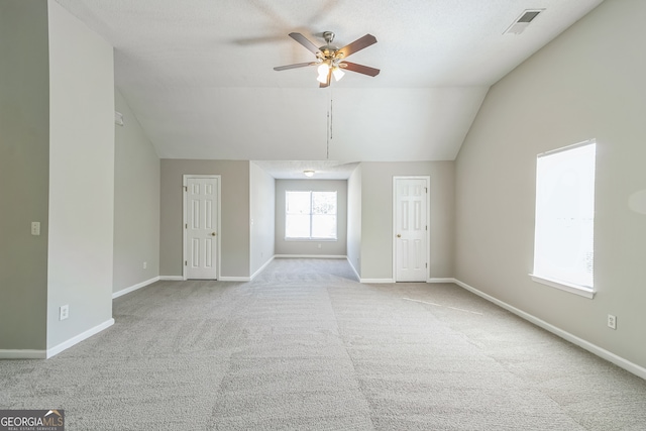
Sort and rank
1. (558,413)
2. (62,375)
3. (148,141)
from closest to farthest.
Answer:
1. (558,413)
2. (62,375)
3. (148,141)

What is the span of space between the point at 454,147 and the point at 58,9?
5.61 m

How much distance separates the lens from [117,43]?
124 inches

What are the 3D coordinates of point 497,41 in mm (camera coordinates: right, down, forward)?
(1885, -1880, 3062)

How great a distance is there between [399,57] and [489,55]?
1049mm

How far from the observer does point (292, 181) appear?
349 inches

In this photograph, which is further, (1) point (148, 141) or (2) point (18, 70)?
(1) point (148, 141)

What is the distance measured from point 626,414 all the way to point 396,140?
4.29 metres

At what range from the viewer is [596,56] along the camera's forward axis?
2.61 m

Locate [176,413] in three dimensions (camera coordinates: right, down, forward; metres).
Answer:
(-0.94, 1.27, 1.81)

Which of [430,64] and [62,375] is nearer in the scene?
[62,375]

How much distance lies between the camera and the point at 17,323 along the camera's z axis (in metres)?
2.50

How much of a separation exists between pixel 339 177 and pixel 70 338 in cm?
670

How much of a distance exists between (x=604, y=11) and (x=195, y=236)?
6.27 meters

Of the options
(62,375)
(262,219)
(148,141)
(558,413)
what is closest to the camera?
(558,413)

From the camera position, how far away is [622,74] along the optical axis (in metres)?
2.40

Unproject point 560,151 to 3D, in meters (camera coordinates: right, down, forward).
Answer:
(2.58, -0.69, 3.07)

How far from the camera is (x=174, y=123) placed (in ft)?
15.9

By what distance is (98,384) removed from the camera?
2.12 m

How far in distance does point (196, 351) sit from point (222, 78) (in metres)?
3.44

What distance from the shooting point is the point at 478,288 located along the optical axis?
4633 mm

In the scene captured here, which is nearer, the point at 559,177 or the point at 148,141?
the point at 559,177

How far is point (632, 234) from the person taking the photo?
7.60 ft
